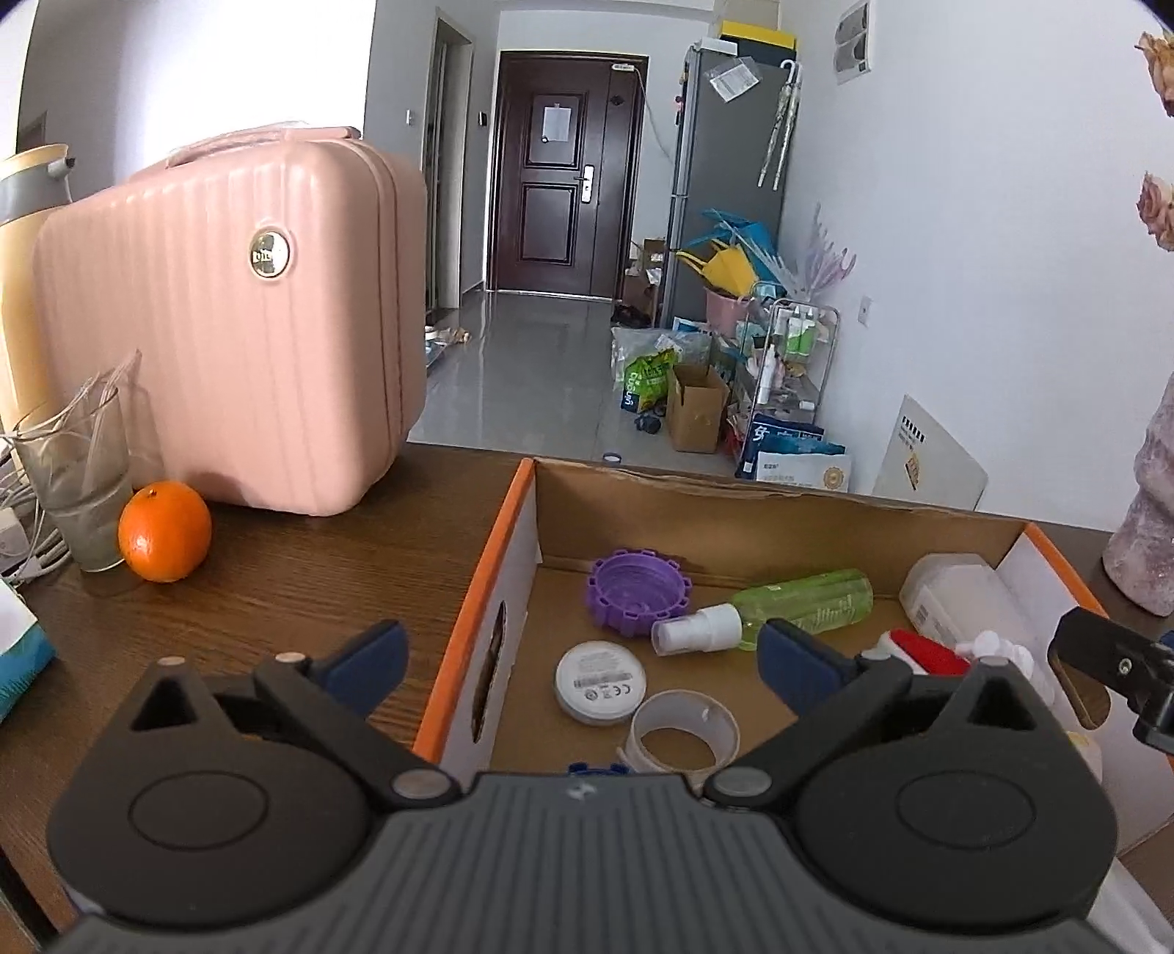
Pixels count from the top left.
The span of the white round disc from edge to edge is 4.2 cm.
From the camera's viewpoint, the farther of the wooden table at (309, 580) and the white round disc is the wooden table.
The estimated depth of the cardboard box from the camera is 28.9 cm.
